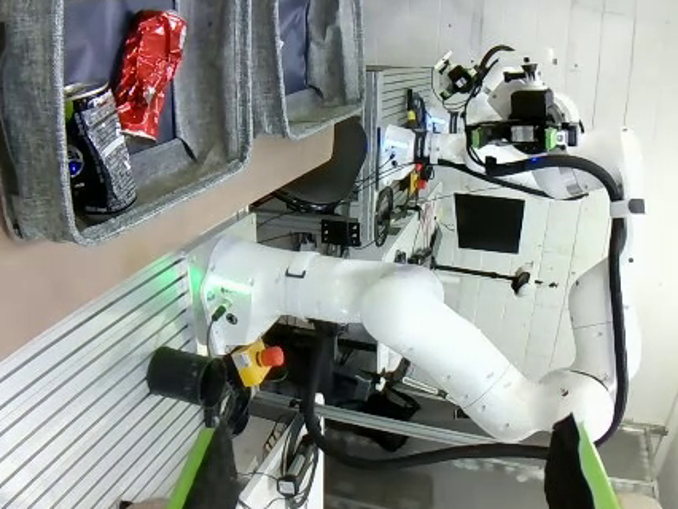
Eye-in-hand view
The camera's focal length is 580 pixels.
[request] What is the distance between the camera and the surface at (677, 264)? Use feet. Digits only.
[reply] 10.2
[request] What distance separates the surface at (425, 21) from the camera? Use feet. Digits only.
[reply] 11.1
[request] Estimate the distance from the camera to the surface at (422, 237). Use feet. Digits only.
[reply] 8.9
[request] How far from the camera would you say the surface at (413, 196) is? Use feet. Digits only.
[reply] 8.1
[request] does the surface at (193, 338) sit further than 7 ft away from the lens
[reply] Nope.
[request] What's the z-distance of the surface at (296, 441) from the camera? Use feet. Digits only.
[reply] 4.1
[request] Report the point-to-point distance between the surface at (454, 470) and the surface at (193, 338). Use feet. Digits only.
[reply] 9.9
